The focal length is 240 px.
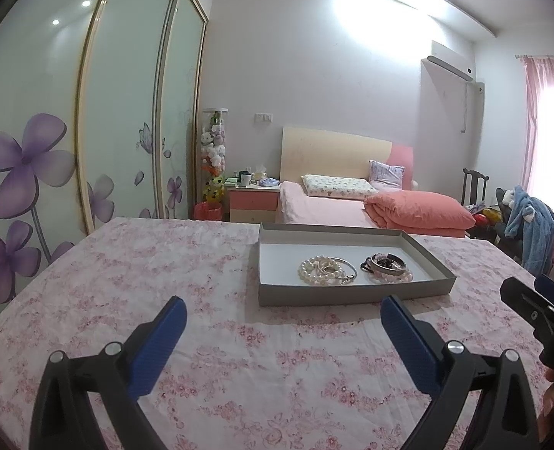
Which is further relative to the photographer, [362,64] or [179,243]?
[362,64]

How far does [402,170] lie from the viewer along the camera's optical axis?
225.7 cm

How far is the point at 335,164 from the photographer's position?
2.288 m

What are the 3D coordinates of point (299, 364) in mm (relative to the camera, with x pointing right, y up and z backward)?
(22, -141, -209)

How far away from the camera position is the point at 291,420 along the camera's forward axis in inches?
5.84

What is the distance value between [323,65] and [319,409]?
259.6 cm

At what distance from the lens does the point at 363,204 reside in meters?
1.749

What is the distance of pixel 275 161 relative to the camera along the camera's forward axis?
91.71 inches

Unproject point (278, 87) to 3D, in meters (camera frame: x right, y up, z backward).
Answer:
(0.008, 1.368, -2.065)

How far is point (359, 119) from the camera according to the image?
2.195 metres

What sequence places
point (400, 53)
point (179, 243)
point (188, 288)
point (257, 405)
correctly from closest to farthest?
point (257, 405) → point (188, 288) → point (179, 243) → point (400, 53)

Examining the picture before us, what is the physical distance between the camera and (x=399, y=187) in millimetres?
2224

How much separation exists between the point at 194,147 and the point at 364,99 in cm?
182.2

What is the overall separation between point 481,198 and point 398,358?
3.059 meters

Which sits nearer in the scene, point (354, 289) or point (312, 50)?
point (354, 289)

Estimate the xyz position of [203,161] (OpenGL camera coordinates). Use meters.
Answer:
(-0.698, 0.603, -2.110)

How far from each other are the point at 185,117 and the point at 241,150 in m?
0.666

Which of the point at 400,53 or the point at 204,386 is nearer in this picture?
the point at 204,386

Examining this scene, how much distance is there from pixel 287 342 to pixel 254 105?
2.311 meters

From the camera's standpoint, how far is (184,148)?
195.7 centimetres

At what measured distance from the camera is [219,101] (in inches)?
82.11

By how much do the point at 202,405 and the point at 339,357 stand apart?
0.148 metres

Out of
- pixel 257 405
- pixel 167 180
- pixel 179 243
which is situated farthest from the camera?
pixel 167 180
